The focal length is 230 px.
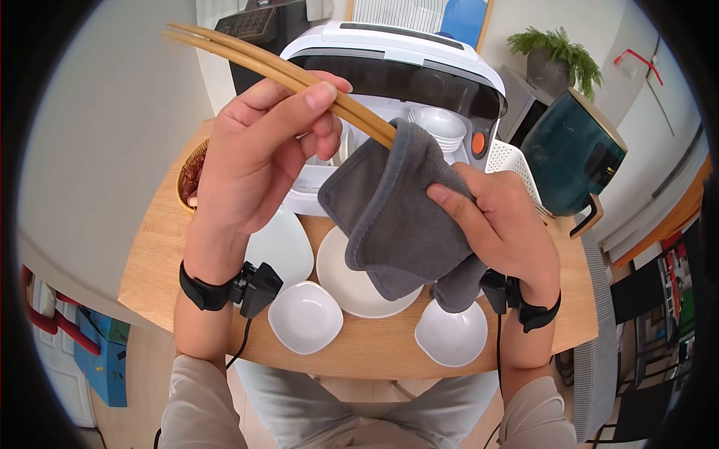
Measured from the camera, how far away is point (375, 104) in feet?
1.546

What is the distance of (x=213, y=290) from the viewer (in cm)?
16.7

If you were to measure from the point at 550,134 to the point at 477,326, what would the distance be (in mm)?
446

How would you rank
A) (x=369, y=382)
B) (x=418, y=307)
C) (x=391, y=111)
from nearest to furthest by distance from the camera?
(x=418, y=307)
(x=391, y=111)
(x=369, y=382)

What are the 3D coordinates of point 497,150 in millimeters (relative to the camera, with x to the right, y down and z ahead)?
(309, -192, 466)

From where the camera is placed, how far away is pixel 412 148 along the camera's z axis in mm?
129

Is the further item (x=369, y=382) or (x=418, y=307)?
(x=369, y=382)

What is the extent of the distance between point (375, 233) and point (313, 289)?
178 millimetres

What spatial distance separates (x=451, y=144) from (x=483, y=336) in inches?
14.40

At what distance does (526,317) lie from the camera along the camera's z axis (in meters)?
0.186

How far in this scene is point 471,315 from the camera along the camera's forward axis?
0.312m

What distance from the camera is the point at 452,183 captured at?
147mm

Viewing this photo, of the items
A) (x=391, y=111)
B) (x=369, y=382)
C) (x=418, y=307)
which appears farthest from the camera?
(x=369, y=382)

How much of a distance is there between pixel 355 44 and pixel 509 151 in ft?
1.407

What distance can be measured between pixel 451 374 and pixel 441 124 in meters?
0.480

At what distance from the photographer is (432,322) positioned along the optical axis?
300mm

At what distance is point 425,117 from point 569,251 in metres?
0.499

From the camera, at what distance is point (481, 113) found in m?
0.433

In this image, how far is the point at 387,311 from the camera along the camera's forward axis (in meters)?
0.335

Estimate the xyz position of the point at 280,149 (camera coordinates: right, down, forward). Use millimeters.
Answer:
(-62, -58, 148)

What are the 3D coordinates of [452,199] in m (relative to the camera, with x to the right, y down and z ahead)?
(0.061, -0.022, 0.158)

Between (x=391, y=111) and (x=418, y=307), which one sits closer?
(x=418, y=307)
